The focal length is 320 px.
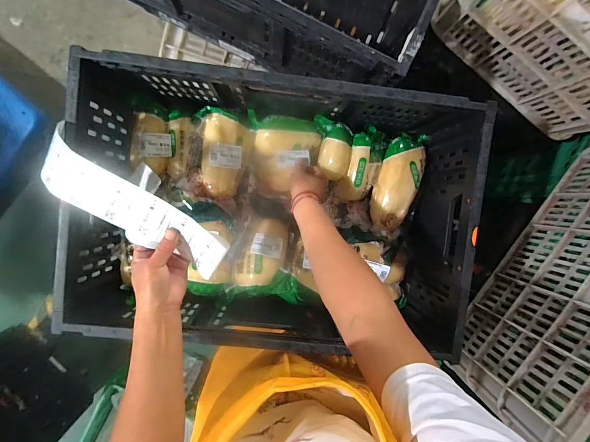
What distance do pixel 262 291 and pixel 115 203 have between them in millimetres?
299

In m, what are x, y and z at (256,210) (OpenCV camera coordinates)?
(-0.073, -0.020, 0.612)

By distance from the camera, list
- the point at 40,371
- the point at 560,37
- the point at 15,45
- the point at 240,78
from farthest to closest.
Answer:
the point at 15,45
the point at 40,371
the point at 560,37
the point at 240,78

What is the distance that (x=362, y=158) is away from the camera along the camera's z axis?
57.8 centimetres

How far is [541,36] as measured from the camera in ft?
1.734

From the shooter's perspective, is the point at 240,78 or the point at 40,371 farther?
the point at 40,371

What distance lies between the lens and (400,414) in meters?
0.258

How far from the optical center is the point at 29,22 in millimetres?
1136

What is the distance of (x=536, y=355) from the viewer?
0.520 meters

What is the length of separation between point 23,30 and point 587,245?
1.761 metres

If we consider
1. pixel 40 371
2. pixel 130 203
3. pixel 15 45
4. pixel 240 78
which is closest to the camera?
pixel 130 203

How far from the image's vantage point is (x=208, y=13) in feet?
1.833

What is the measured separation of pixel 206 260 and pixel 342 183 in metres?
0.302

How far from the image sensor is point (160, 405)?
0.358m

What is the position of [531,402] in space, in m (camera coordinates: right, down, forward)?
(0.361, 0.277, 0.488)

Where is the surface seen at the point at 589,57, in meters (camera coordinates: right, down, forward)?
(0.460, -0.255, 0.498)

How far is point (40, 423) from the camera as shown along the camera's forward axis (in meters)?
0.933

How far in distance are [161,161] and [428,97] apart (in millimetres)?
455

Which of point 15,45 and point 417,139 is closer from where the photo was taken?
point 417,139

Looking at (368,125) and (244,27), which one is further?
(368,125)

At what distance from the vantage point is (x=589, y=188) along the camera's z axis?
2.025 ft

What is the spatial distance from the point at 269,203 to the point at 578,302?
0.538 m

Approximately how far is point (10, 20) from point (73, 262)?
4.057 ft
